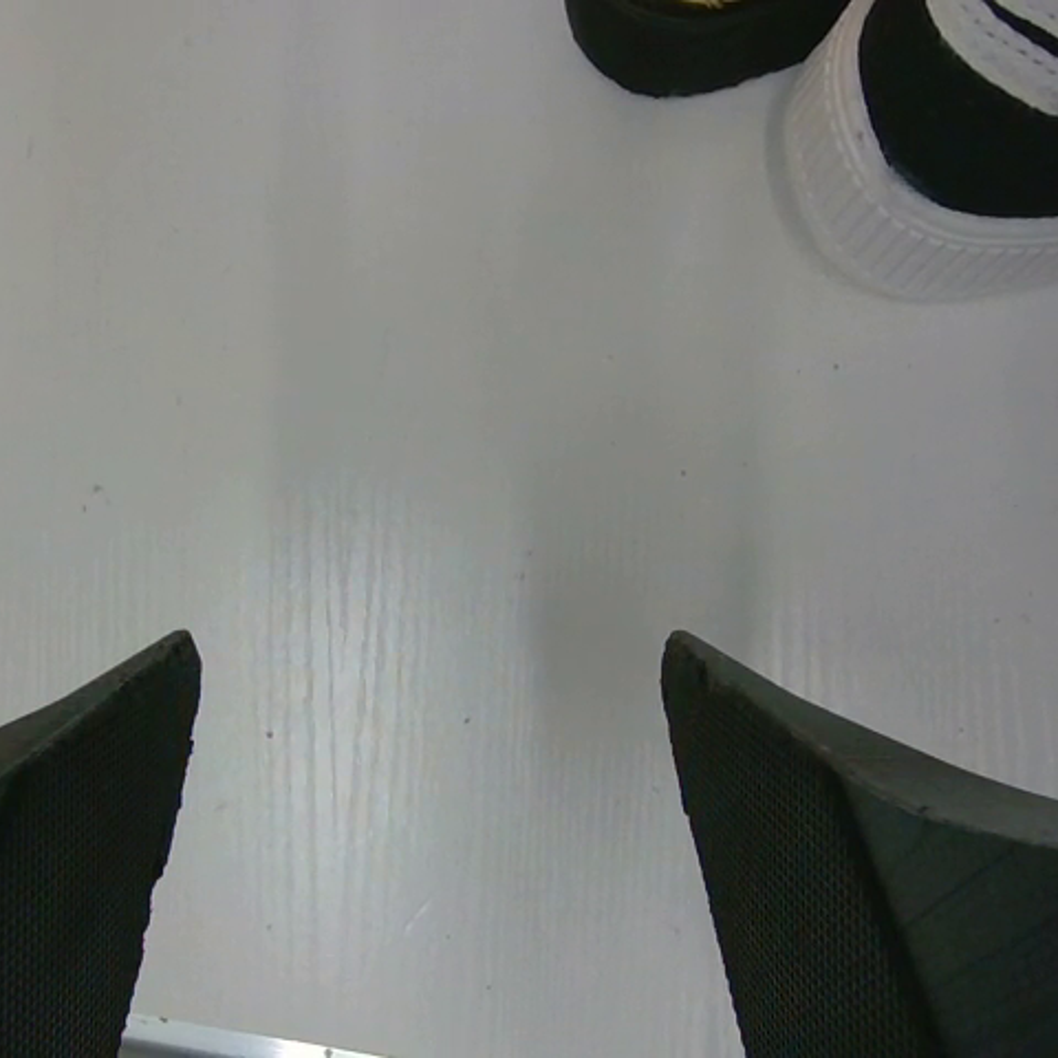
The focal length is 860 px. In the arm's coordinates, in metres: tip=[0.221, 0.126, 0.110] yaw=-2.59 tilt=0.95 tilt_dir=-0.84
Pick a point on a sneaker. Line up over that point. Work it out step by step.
Sneaker: at (966, 133)
Spot straight below the gripper: (516, 626)
Offset right in the picture ≈ 0.101 m
Offset up in the picture ≈ 0.099 m
Picture right, in the arm's axes = (cos(yaw), sin(yaw)) = (cos(-2.59), sin(-2.59)) = (-0.852, -0.524)
Picture up, in the arm's axes = (-sin(yaw), cos(yaw)) = (0.524, -0.852)
Move = offset right × picture right + offset up × picture up = 0.101 × (-0.852, -0.524) + 0.099 × (0.524, -0.852) = (-0.034, -0.137) m
Target = tip + move = (0.221, 0.126) + (-0.034, -0.137) = (0.187, -0.011) m
Length of the move = √((-0.034)² + (-0.137)²) = 0.141 m
Lined up to begin with (within 0.02 m)? 0.141 ≥ 0.02, so no
